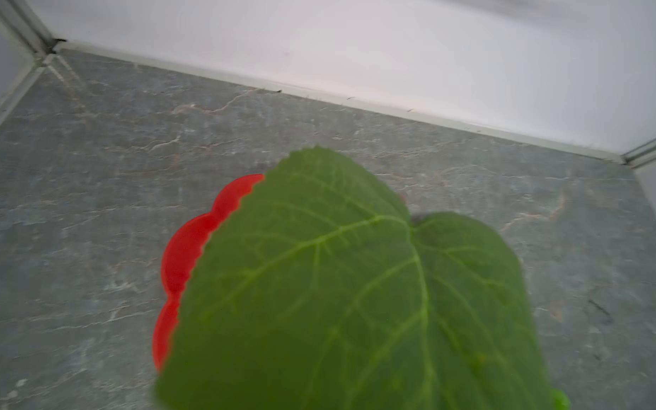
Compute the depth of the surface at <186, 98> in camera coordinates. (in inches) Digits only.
14.9
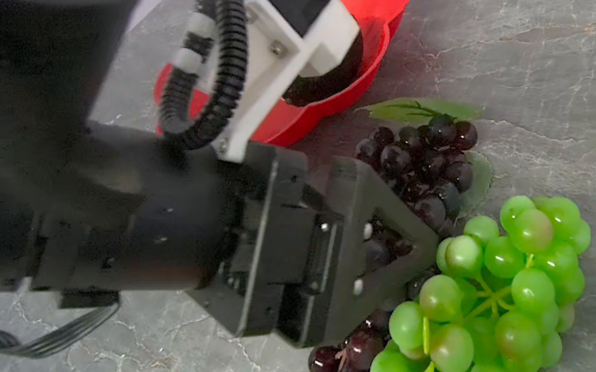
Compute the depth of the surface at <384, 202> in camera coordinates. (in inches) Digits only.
7.3
